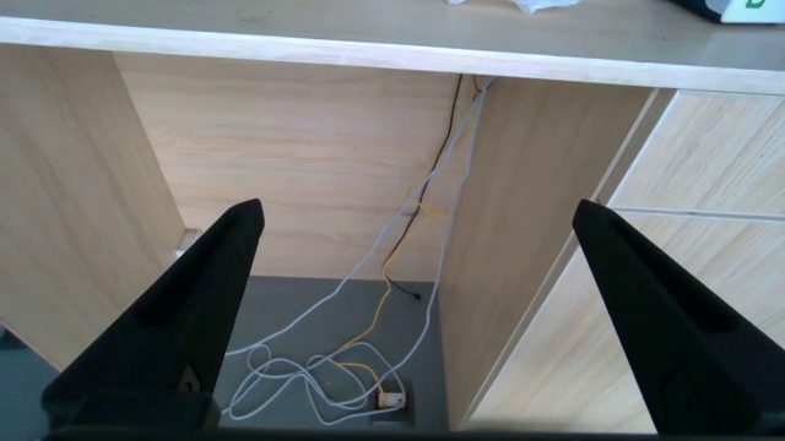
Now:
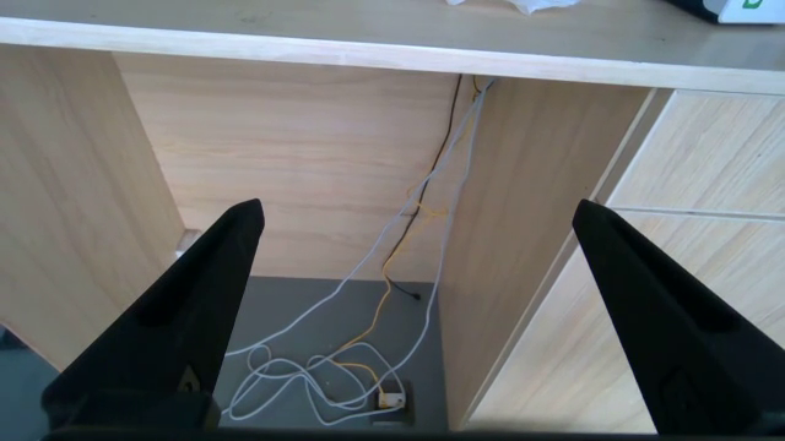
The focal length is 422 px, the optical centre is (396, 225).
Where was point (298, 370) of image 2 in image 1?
[298, 370]
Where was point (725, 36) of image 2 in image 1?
[728, 35]
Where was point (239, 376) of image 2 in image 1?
[239, 376]
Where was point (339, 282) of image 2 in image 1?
[339, 281]
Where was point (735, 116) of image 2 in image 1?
[737, 117]
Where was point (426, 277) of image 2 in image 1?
[426, 277]
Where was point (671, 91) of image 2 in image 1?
[674, 91]
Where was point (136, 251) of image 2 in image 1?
[136, 251]
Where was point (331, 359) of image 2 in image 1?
[331, 359]
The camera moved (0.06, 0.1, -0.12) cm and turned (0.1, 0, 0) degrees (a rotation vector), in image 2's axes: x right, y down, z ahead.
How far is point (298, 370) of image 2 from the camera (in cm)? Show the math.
Match in image 1: (298, 370)
Lens distortion: small
Corrected for the turn = (298, 370) rotated by (-0.1, 0, 0) degrees = (298, 371)
Disparity in y = 371 - 370 = 1 px, too small to triangulate
Estimated depth ≈ 115.0 cm
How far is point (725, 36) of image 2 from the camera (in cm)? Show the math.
Match in image 1: (728, 35)
Lens distortion: small
Corrected for the turn = (728, 35) rotated by (-0.1, 0, 0) degrees = (728, 36)
Disparity in x = 728 - 725 = 3 px, too small to triangulate
Estimated depth ≈ 35.7 cm
